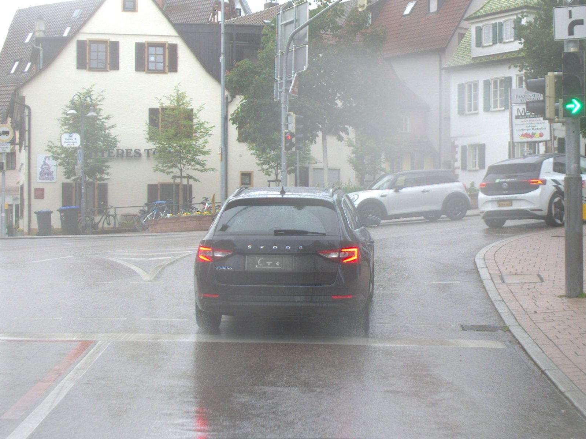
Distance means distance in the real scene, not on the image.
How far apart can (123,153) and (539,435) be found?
155ft

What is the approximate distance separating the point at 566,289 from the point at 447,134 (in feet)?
197

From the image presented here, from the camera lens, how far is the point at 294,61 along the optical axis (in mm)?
36153

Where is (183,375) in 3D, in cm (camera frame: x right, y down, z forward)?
(-90, 127, 1028)

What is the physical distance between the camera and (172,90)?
2154 inches

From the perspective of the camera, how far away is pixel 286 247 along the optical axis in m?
11.7

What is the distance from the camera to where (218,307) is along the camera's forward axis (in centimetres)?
1169

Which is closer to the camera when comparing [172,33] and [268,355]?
[268,355]

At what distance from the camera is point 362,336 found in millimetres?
12182

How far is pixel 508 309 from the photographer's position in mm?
15353

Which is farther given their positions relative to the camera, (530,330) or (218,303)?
(530,330)

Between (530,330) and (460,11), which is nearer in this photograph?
(530,330)

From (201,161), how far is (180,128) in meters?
1.66

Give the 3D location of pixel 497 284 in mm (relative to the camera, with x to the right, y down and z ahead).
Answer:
(2867, 904, 17585)

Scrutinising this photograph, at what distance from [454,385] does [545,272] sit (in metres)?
8.58

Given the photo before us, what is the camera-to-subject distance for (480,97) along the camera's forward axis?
6719 centimetres

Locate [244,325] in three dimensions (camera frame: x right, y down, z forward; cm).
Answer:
(-45, 99, 1178)

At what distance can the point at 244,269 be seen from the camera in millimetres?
11700

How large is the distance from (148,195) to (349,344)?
4291 centimetres

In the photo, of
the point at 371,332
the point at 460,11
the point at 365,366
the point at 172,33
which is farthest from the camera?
the point at 460,11

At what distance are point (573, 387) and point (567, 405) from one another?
1.78 ft

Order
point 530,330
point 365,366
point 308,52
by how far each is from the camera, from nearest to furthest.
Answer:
point 365,366 → point 530,330 → point 308,52

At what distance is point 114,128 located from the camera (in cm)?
5124
